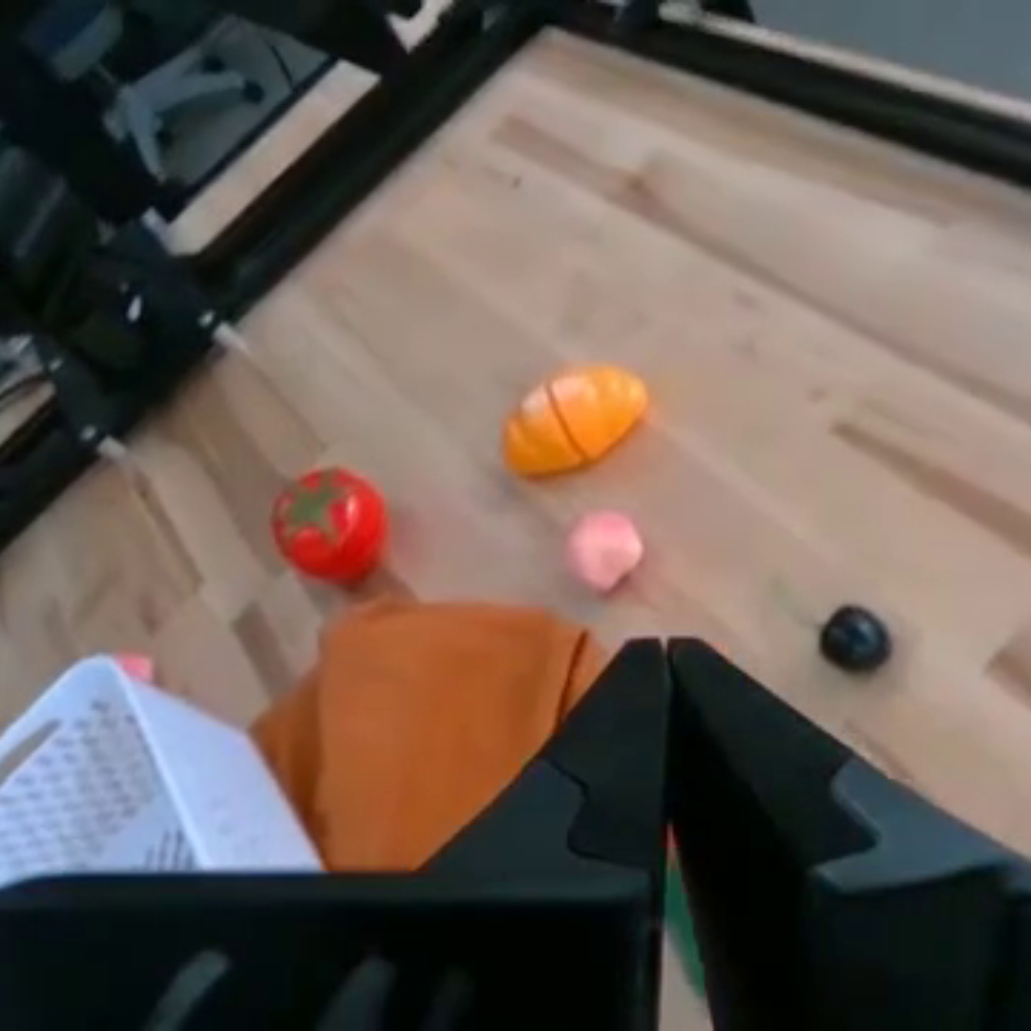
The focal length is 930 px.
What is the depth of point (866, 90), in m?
0.462
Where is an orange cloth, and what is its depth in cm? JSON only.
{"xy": [431, 703], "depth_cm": 38.6}
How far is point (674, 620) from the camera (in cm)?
37.9
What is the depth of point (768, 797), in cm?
6.7
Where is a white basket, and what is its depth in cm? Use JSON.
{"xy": [118, 786], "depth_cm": 41.0}
